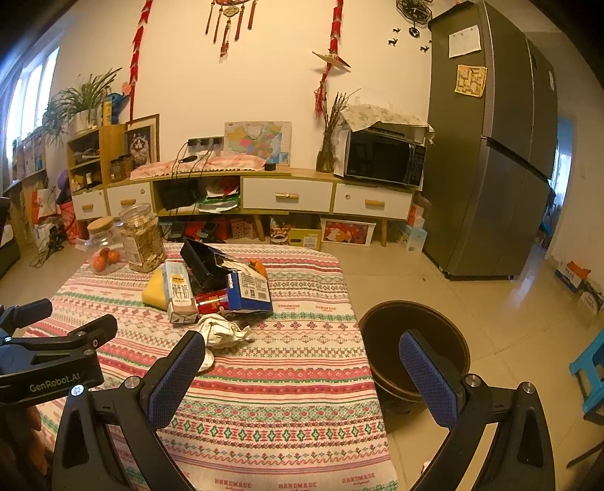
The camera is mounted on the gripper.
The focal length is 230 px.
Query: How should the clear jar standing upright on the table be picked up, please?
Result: Please grip it firmly but gently around its sides and keep it upright, as it may be breakable.
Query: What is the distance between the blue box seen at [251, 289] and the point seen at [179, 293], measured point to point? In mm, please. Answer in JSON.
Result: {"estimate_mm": 126}
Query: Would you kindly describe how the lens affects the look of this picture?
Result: The wide-angle lens bends straight lines noticeably and leaves dark, rounded corners at the top of the picture.
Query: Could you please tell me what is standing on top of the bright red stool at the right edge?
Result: The stool is actually blue, and nothing is visible on it.
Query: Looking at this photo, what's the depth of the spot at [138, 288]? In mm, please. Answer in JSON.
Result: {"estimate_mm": 405}
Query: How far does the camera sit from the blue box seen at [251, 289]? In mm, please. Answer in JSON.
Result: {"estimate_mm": 360}
